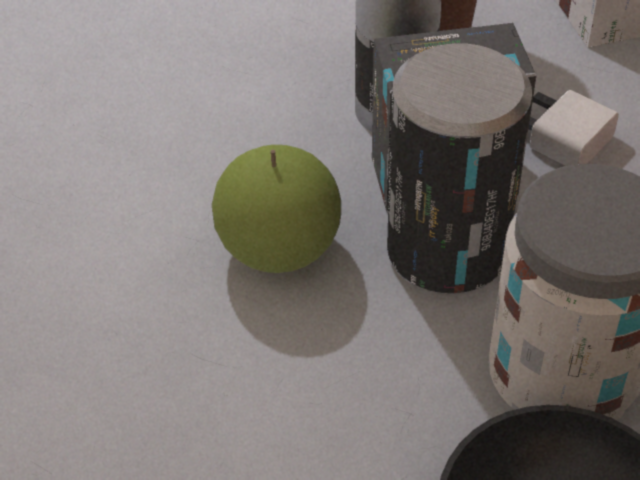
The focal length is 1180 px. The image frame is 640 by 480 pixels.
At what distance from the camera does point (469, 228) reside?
1.925 feet

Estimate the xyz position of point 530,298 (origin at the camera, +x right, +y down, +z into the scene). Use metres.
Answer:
(0.091, 0.025, 0.512)

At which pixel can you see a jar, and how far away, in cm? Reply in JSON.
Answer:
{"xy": [571, 293], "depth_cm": 49.7}

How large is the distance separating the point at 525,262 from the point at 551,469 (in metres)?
0.105

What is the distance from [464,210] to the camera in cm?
57.7

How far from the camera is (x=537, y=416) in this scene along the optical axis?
543mm

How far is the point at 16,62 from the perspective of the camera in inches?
30.16

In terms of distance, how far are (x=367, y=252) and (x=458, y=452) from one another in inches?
6.14

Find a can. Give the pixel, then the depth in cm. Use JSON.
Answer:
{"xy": [455, 165], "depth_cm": 55.4}

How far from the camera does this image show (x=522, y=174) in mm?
689

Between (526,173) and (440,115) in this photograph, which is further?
(526,173)

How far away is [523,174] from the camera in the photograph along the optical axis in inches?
27.12

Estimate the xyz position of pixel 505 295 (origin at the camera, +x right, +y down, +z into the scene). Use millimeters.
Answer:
(84, 25, 536)

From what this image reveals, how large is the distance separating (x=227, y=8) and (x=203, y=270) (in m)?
0.233

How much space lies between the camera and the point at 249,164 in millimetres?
610

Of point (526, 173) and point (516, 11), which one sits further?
point (516, 11)

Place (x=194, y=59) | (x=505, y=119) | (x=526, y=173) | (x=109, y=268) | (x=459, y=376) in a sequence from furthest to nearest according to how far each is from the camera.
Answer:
(x=194, y=59), (x=526, y=173), (x=109, y=268), (x=459, y=376), (x=505, y=119)

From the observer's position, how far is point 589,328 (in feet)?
1.659

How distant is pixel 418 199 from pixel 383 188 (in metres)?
0.090
